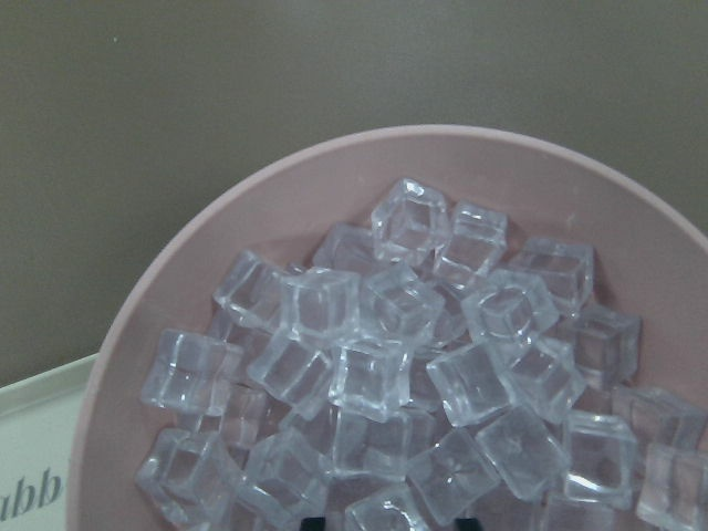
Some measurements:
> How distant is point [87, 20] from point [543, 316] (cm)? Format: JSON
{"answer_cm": 29.4}
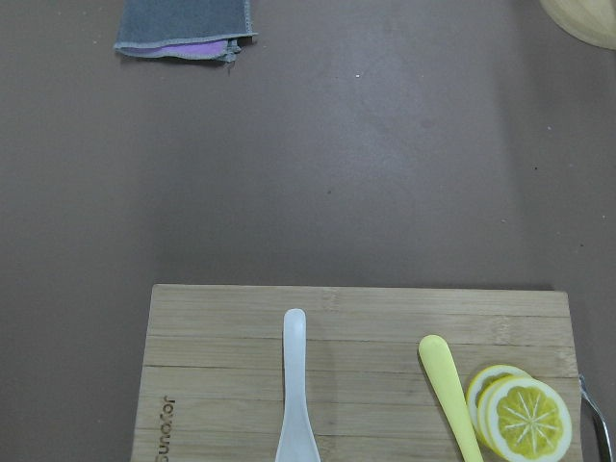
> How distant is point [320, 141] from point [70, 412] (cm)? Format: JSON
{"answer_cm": 30.6}
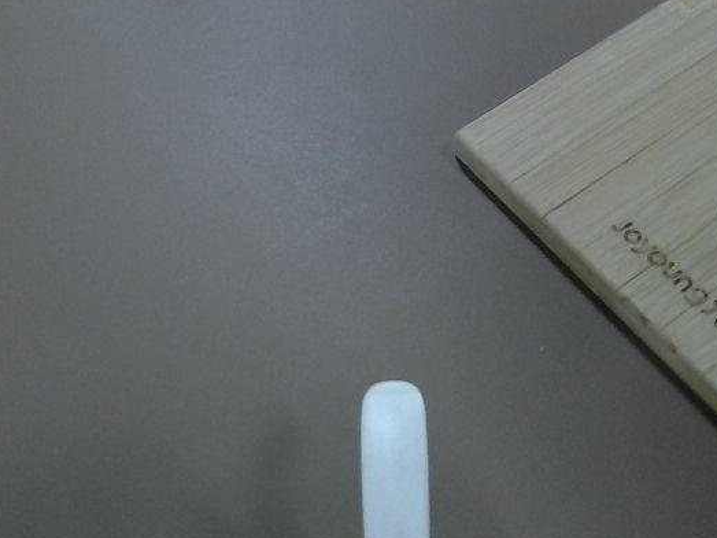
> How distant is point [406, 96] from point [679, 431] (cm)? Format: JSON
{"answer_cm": 20.9}
